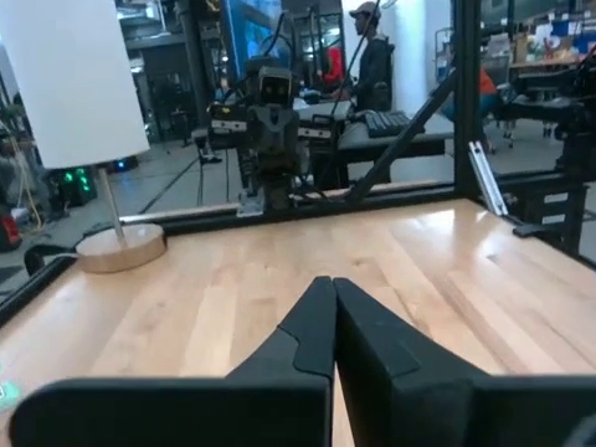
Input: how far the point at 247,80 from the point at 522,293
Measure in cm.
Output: 48 centimeters.
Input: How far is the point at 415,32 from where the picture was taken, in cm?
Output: 422 centimeters.
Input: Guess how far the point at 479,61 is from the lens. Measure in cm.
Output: 69 centimeters.
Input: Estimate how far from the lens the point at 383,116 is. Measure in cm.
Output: 140 centimeters.
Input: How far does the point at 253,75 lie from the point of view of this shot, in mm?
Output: 619 millimeters.
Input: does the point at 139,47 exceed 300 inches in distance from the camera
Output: No.
